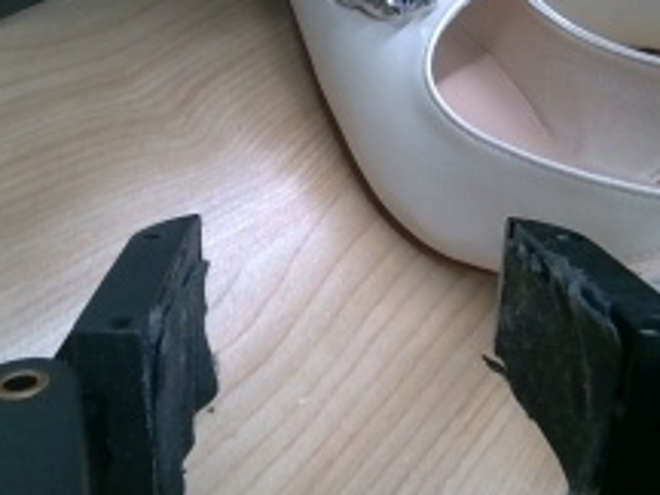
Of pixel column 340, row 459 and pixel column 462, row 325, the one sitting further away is pixel column 462, row 325.
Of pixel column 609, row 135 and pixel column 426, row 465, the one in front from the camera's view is pixel column 426, row 465.
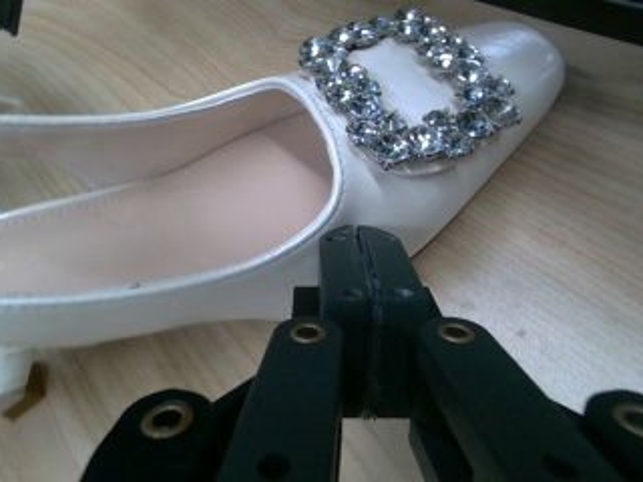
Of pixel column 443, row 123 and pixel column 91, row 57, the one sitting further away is pixel column 91, row 57.
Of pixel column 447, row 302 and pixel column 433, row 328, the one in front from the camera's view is pixel column 433, row 328.
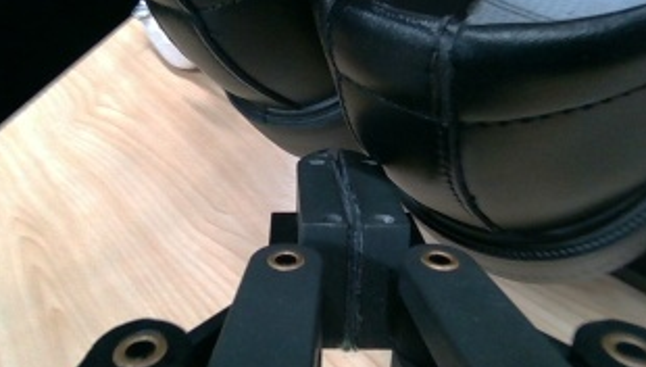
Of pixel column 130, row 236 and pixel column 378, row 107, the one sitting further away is pixel column 130, row 236.
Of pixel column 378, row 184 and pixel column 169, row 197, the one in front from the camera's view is pixel column 378, row 184.
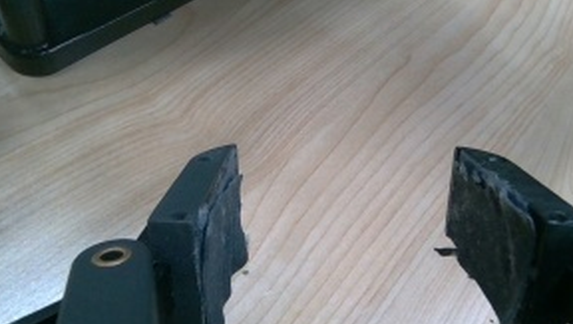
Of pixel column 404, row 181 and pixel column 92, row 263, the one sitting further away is pixel column 404, row 181.
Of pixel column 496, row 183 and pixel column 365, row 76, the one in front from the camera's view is pixel column 496, row 183.
